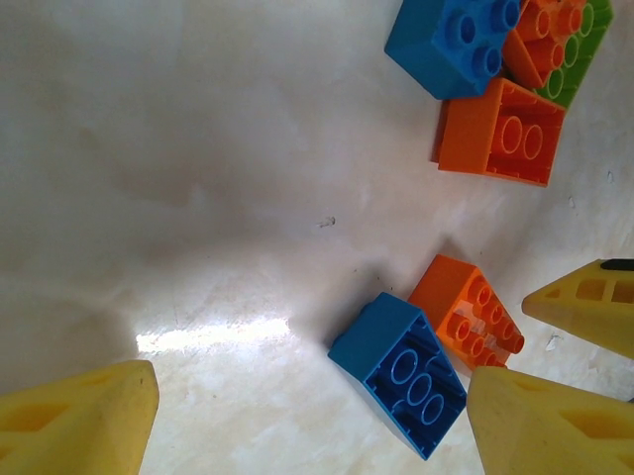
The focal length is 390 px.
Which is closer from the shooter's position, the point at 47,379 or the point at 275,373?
the point at 47,379

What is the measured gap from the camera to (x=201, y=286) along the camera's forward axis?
0.108 m

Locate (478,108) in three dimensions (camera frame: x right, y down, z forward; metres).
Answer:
(0.057, -0.045, 0.131)

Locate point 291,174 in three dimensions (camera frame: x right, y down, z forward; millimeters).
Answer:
(-6, -20, 116)

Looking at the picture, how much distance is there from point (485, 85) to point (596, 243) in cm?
20.1

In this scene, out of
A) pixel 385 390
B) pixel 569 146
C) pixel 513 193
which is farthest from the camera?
pixel 569 146

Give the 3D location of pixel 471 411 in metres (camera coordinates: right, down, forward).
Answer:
(0.039, 0.041, 0.094)

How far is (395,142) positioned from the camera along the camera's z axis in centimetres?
13.7

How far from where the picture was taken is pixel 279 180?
4.50 inches

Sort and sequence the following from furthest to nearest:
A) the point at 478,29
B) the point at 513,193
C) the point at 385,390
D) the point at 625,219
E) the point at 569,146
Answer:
1. the point at 625,219
2. the point at 569,146
3. the point at 513,193
4. the point at 385,390
5. the point at 478,29

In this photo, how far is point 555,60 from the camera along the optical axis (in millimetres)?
144

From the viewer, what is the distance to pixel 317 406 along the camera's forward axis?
14.5 cm

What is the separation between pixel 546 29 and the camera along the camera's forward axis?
0.135 metres

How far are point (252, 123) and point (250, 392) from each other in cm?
8.4

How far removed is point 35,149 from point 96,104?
0.016 meters

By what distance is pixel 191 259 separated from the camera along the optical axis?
0.105 m

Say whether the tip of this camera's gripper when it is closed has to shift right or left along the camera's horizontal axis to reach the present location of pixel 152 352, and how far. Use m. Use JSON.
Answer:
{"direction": "left", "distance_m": 0.043}

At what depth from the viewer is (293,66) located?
4.27 inches

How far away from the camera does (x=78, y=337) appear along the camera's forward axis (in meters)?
0.093

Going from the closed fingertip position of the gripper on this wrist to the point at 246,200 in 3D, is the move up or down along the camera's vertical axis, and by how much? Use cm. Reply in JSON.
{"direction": "up", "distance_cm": 4.6}

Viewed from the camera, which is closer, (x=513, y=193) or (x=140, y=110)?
(x=140, y=110)

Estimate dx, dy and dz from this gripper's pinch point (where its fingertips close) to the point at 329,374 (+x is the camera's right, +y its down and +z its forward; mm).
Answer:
(6, 15, 51)

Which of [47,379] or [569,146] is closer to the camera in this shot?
[47,379]

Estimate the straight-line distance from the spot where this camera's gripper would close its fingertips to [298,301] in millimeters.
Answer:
38

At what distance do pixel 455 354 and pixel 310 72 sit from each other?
5.35 inches

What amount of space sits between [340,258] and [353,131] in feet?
0.140

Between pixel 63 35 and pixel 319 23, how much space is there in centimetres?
6.5
